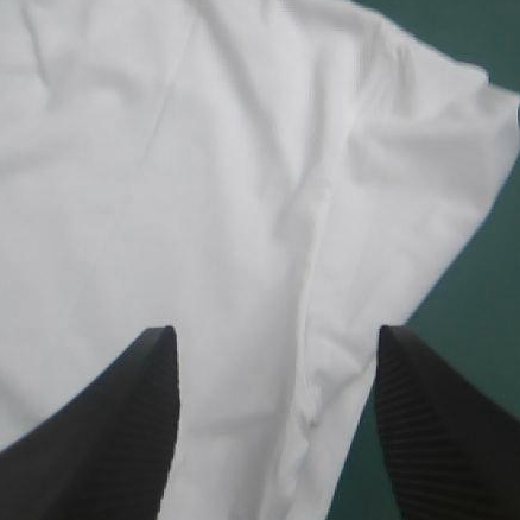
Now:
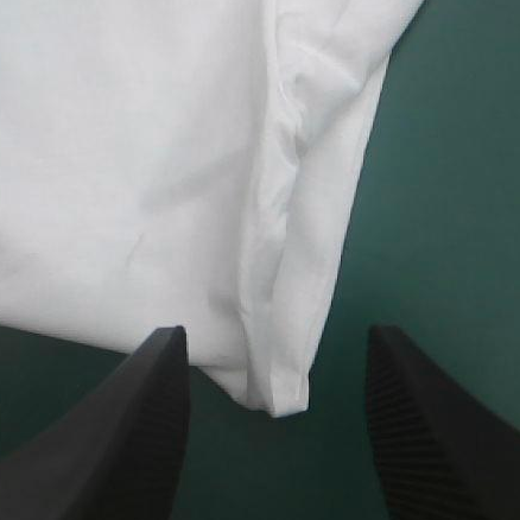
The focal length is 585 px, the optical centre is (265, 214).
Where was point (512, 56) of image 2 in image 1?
[473, 362]
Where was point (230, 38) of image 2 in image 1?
[272, 316]
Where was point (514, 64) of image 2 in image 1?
[475, 368]
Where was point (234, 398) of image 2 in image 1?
out of view
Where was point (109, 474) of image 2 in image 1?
on the gripper
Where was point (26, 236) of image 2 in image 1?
hidden
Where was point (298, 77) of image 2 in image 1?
[317, 371]
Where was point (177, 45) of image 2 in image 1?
[232, 313]
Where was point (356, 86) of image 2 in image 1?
[359, 369]
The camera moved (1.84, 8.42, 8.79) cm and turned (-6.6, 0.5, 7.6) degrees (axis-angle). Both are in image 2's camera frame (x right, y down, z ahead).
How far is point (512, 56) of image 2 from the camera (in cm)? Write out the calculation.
Same point in image 1: (473, 362)
Lens distortion: small
Corrected for the turn = (473, 362) rotated by (6.6, -0.5, -7.6) degrees = (476, 264)
Parallax in y = 264 - 56 = 208 px
Pixels from centre = 264 - 214 = 50 px
Depth = (focal length · move down - pixels from centre · move ahead) / parallax = (585 · 8.42 - 50 · 8.79) / 208 = (4925.7 - 439.5) / 208 = 4486.2 / 208 = 21.6 cm
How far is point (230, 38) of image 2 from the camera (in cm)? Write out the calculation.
Same point in image 1: (272, 316)
Lens distortion: small
Corrected for the turn = (272, 316) rotated by (6.6, -0.5, -7.6) degrees = (276, 246)
Parallax in y = 246 - 38 = 208 px
Pixels from centre = 246 - 214 = 32 px
Depth = (focal length · move down - pixels from centre · move ahead) / parallax = (585 · 8.42 - 32 · 8.79) / 208 = (4925.7 - 281.28) / 208 = 4644.42 / 208 = 22.3 cm
